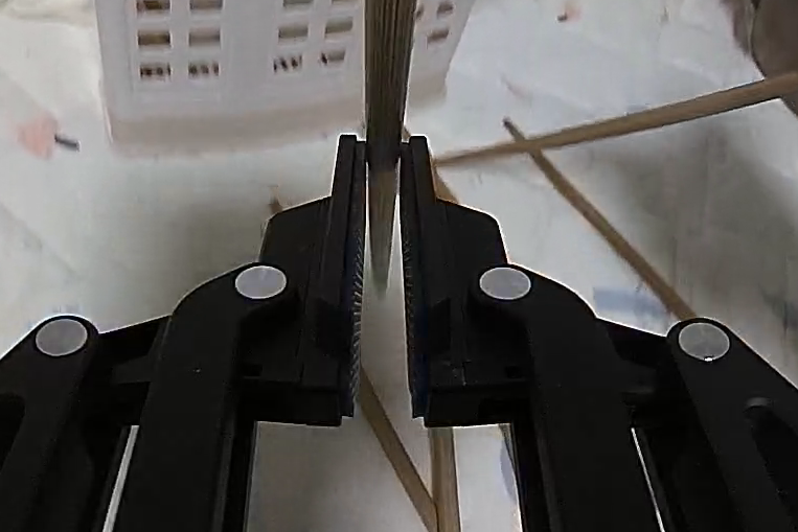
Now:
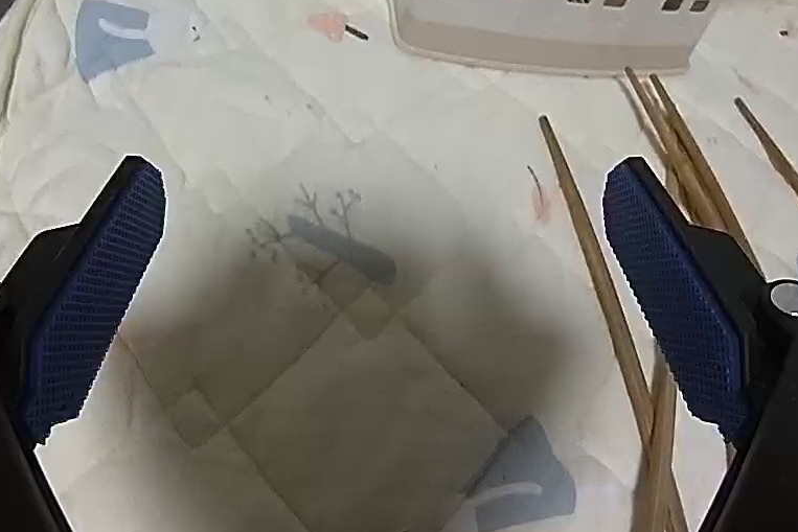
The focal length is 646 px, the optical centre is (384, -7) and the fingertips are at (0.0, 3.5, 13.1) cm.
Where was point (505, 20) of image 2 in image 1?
[213, 103]
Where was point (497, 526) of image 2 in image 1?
out of view
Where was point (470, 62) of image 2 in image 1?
[191, 150]
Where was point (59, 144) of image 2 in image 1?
out of view
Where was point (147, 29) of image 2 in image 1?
out of view
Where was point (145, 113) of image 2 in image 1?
out of view
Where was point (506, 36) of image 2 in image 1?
[222, 116]
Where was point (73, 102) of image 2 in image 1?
out of view
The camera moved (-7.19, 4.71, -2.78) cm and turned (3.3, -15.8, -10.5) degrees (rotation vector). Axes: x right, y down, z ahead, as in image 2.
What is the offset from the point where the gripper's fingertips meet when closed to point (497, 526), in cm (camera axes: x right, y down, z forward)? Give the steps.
In image 1: out of view, so can't triangulate
Depth ≈ 15.5 cm
Right of the camera ≈ 3.7 cm
Down from the camera ≈ 17.5 cm
Offset = (right, down, depth) − fingertips = (3.7, 17.5, 15.5) − (0.0, 3.5, 13.1) = (3.7, 14.0, 2.4) cm
Between the fingers? no
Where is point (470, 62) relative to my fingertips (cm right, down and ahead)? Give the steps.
In image 1: (191, 150)
Lens distortion: too large to triangulate
Depth ≈ 34.6 cm
Right of the camera = (x − centre x) × depth ÷ focal length = (470 − 384) × 34.6 ÷ 646 = 4.6 cm
Down from the camera = (y − centre y) × depth ÷ focal length = (62 − (-7)) × 34.6 ÷ 646 = 3.7 cm
Offset = (right, down, depth) − fingertips = (4.6, 3.7, 34.6) − (0.0, 3.5, 13.1) = (4.6, 0.2, 21.5) cm
Between the fingers? no
